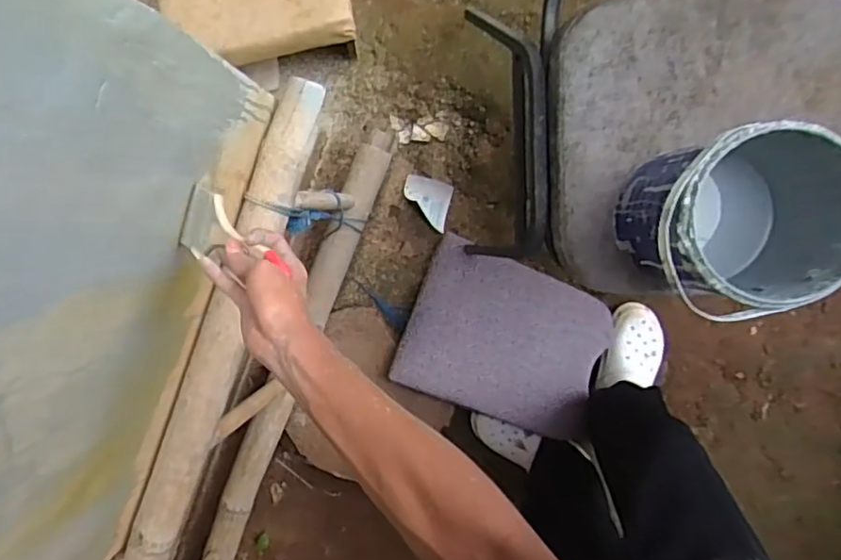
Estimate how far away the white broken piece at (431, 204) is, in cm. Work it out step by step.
Edge pixels: (450, 184), (438, 233)
True span ≈ 10.6 cm
Span in the image = √((450 - 438)² + (233 - 184)²) = 50 px
Focal length ≈ 600 px
Depth = focal length · true span / span in the image = 600 · 10.6 / 50 = 127.2 cm
